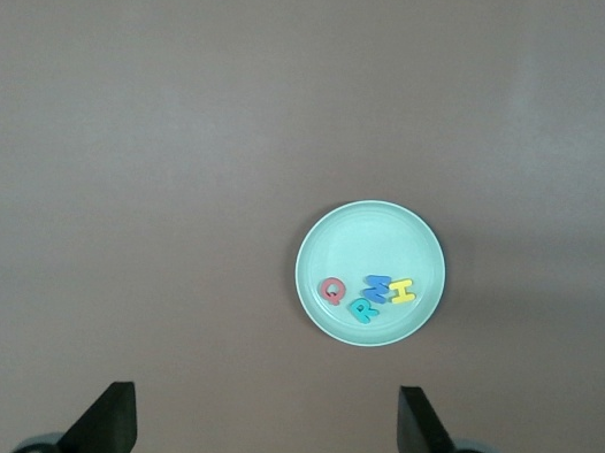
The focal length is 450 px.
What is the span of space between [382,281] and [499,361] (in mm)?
207

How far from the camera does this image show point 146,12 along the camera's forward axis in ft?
1.97

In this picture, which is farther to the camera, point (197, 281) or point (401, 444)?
point (197, 281)

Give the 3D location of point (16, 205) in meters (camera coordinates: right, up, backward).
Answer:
(-0.411, 0.030, -0.632)

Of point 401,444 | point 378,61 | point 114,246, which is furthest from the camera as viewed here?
point 114,246

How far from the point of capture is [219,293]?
0.63 metres

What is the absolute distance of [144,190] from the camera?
2.042 ft

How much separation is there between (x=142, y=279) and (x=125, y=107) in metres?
0.24

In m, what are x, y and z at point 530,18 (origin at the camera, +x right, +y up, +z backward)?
(0.293, 0.266, -0.581)

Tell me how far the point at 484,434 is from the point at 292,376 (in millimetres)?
291

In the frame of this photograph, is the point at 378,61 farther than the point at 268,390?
No

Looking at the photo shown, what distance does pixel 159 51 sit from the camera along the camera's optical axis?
0.60 m

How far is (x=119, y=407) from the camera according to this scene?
0.13 metres

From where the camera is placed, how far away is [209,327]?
638 mm

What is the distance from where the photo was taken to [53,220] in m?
0.63

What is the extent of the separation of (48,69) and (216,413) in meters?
0.54

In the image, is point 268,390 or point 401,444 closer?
point 401,444

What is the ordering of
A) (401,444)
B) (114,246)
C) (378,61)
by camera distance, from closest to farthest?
1. (401,444)
2. (378,61)
3. (114,246)

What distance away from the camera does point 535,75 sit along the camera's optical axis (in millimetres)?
587

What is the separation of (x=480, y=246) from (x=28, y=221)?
2.100ft

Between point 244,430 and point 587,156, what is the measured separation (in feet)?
2.01

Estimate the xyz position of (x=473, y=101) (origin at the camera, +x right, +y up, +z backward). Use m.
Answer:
(0.225, 0.164, -0.594)

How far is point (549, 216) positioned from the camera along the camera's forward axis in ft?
1.98
